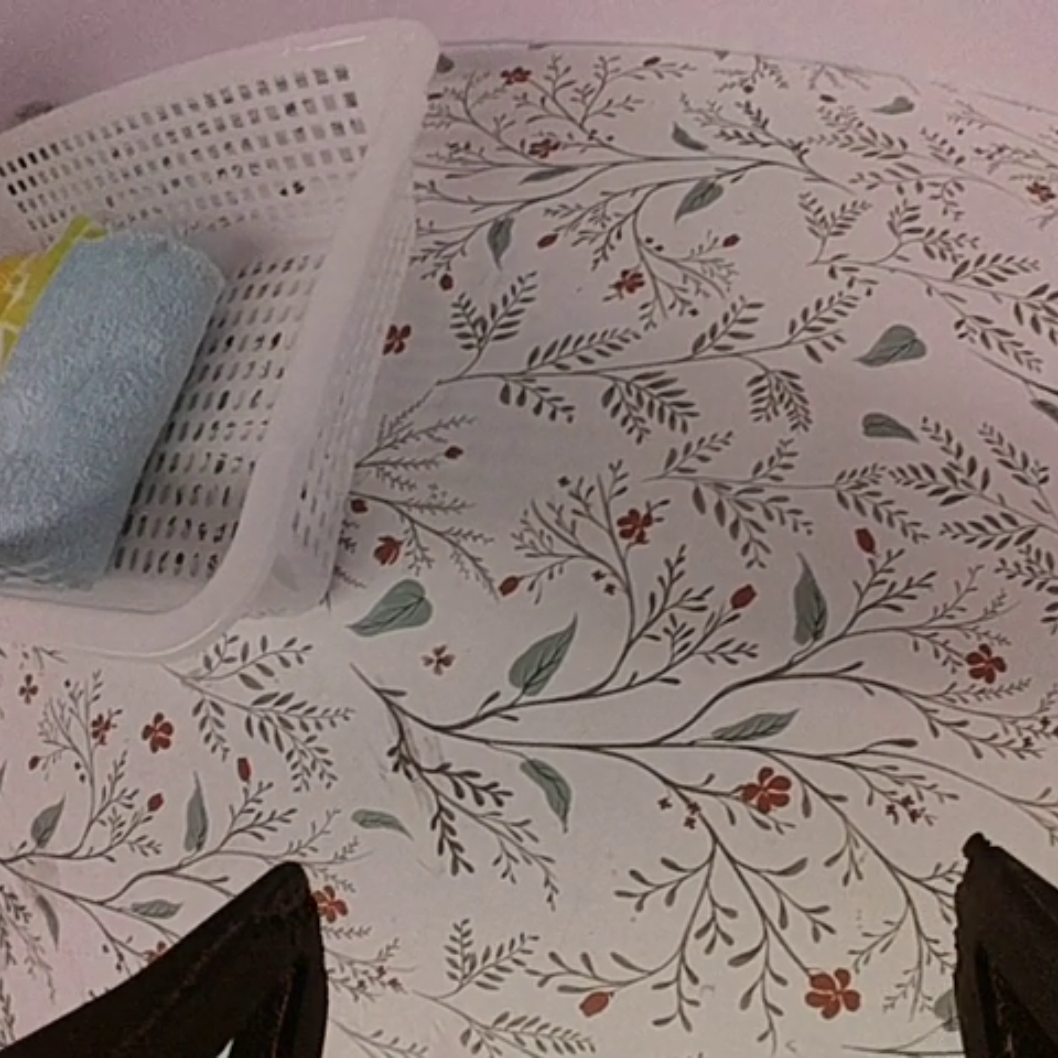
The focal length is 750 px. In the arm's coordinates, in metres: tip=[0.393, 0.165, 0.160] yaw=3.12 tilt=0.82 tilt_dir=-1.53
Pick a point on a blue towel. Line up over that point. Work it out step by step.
Blue towel: at (36, 505)
Spot straight below the gripper: (674, 851)
Offset right in the picture ≈ -0.243 m
Offset up in the picture ≈ 0.114 m
Picture right, in the arm's axes = (cos(yaw), sin(yaw)) = (cos(3.12), sin(3.12)) = (-1.000, 0.022)
Picture up, in the arm's axes = (-sin(yaw), cos(yaw)) = (-0.022, -1.000)
Move = offset right * picture right + offset up * picture up = -0.243 * (-1.000, 0.022) + 0.114 * (-0.022, -1.000) = (0.240, -0.119) m
Target = tip + move = (0.393, 0.165) + (0.240, -0.119) = (0.633, 0.046) m
Length of the move = sqrt(0.240^2 + (-0.119)^2) = 0.268 m
Lined up already (within 0.02 m)? 0.268 >= 0.02, so no
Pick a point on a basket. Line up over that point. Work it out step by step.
Basket: at (265, 153)
Spot straight below the gripper: (674, 851)
Offset right in the picture ≈ -0.176 m
Offset up in the picture ≈ 0.294 m
Picture right, in the arm's axes = (cos(yaw), sin(yaw)) = (cos(3.12), sin(3.12)) = (-1.000, 0.022)
Picture up, in the arm's axes = (-sin(yaw), cos(yaw)) = (-0.022, -1.000)
Move = offset right * picture right + offset up * picture up = -0.176 * (-1.000, 0.022) + 0.294 * (-0.022, -1.000) = (0.170, -0.298) m
Target = tip + move = (0.393, 0.165) + (0.170, -0.298) = (0.563, -0.133) m
Length of the move = sqrt(0.170^2 + (-0.298)^2) = 0.343 m
Lined up already (within 0.02 m)? 0.343 >= 0.02, so no
